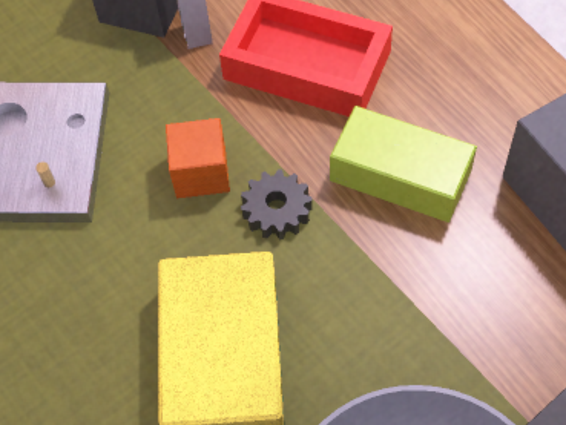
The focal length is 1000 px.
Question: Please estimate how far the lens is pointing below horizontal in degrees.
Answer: 59

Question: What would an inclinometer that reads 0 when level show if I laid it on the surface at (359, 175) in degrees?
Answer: 89

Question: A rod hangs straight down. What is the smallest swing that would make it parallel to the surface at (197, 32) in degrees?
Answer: 0

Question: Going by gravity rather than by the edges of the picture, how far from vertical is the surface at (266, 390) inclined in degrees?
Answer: 90

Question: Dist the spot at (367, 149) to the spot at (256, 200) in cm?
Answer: 7

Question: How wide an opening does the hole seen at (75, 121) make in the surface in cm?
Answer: 1

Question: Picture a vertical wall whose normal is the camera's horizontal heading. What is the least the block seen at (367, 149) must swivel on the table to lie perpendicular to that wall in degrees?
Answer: 61

